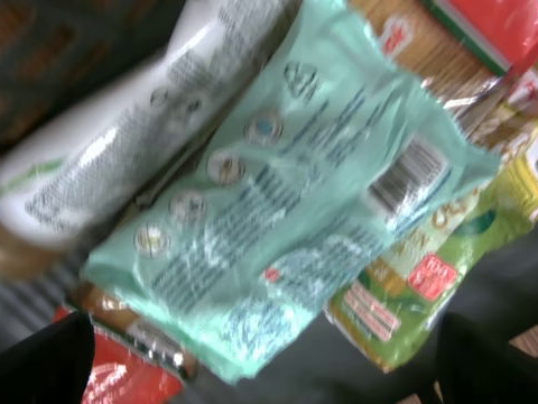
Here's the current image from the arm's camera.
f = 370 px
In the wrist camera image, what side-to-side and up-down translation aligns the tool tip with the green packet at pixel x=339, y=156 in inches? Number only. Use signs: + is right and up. (+1.0, +1.4)
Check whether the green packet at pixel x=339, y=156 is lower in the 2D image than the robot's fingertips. no
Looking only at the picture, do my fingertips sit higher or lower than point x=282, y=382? higher
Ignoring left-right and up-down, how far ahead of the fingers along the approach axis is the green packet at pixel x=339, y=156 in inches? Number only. 1.6
